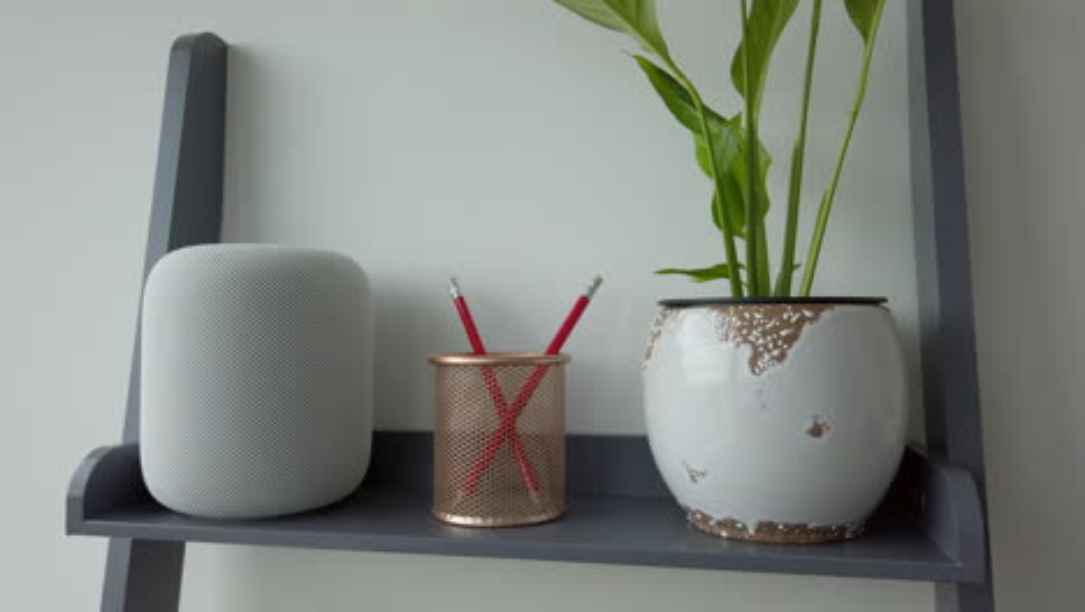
1. Tell me if the copper mesh pencil holder is wider than 0.2 meters. (Y/N)
N
2. Compute the real length of the gray shelf board. In m, please.
~0.554 meters
3. will need to grip the red pencil @ column 529, row 390, how wide is it
In m, please.
~0.007 meters
4. Determine whether the white smart speaker is wider than 0.06 meters. (Y/N)
Y
5. I need the width of the white ceramic planter. In m, please.
~0.147 meters
